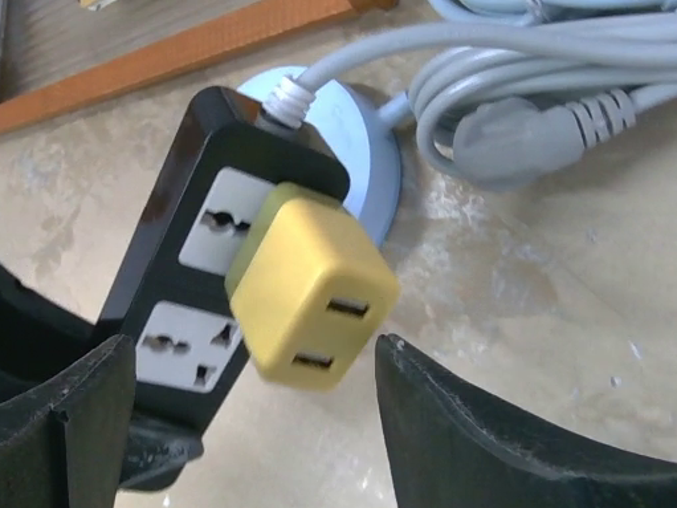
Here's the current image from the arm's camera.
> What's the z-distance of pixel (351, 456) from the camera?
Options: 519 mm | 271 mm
271 mm
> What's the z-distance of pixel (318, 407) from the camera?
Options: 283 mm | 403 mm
283 mm
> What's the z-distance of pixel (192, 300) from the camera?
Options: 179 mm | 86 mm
179 mm
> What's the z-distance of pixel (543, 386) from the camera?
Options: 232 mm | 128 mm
232 mm
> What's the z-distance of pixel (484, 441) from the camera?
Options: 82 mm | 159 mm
82 mm
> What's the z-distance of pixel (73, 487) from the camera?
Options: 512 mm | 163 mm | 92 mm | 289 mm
92 mm
